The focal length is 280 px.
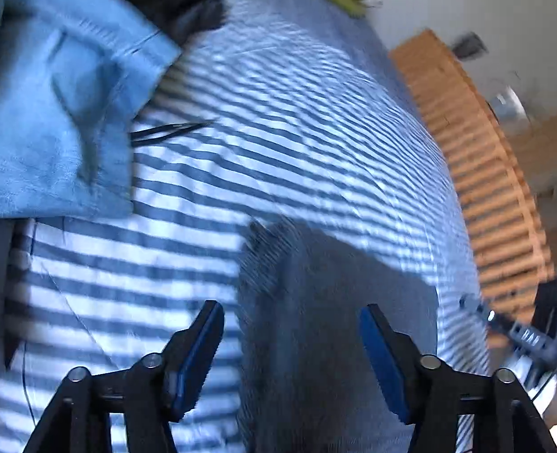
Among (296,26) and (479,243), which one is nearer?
(296,26)

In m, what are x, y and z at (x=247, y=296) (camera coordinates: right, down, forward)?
(-0.025, 0.055, 0.210)

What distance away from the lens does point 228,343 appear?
188mm

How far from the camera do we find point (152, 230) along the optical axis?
0.19m

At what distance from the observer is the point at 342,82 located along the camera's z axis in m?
0.50

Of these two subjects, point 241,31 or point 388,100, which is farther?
point 388,100

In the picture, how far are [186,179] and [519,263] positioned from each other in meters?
0.97

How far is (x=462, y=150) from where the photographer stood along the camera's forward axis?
865 mm

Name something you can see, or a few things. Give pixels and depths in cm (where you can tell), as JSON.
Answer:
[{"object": "grey houndstooth pants", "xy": [318, 331]}, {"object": "striped bedspread", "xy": [291, 129], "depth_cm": 32.8}]

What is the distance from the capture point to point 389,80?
82.0 centimetres

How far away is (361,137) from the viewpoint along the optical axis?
444mm

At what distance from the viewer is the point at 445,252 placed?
51.9 cm

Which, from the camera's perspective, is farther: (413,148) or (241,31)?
(413,148)

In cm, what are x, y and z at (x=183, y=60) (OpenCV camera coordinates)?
(-11.2, -18.9, 25.9)

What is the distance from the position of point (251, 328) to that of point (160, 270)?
0.08 meters

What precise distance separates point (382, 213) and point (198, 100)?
29.9 cm

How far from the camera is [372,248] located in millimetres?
344

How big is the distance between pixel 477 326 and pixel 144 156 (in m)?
0.78
